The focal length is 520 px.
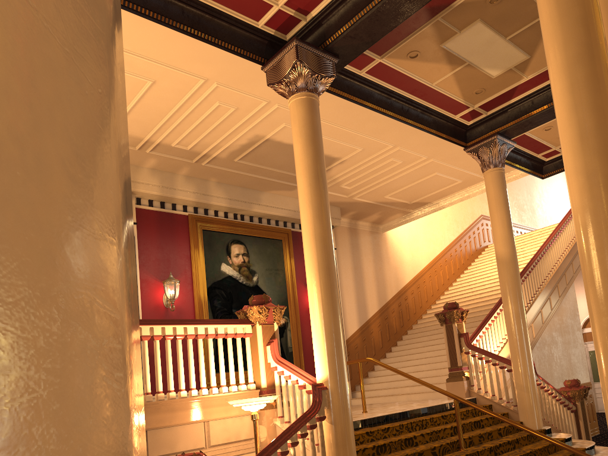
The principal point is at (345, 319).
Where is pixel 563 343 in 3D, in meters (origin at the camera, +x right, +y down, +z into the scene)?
(5.37, 0.58, 12.67)

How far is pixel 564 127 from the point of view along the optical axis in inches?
126

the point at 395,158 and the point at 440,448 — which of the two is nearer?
the point at 440,448

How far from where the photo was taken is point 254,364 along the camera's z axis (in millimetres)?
6531

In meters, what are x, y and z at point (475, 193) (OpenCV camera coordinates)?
(3.10, -3.04, 12.37)

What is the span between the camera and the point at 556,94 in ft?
10.6

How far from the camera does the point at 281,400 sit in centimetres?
637

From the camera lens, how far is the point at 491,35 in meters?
6.59

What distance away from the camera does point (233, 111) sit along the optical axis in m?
7.82

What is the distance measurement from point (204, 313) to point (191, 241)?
4.70 feet

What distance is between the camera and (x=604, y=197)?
9.88 feet

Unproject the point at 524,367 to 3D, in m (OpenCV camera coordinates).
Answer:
(2.96, 0.77, 8.46)

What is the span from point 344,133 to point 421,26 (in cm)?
287

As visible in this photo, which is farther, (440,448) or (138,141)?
(138,141)

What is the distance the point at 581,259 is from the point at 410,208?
10.5m

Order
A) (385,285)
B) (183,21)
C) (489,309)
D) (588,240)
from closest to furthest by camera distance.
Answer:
(588,240) < (183,21) < (489,309) < (385,285)

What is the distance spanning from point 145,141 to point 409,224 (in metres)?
8.85

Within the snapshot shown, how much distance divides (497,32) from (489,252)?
1147 cm

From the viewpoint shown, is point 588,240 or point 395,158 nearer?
point 588,240

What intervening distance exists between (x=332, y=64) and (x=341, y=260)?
7305 millimetres

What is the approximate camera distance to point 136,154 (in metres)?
8.76

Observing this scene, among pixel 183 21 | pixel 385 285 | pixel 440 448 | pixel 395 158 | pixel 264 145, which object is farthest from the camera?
pixel 385 285

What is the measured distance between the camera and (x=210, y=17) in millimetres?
5602
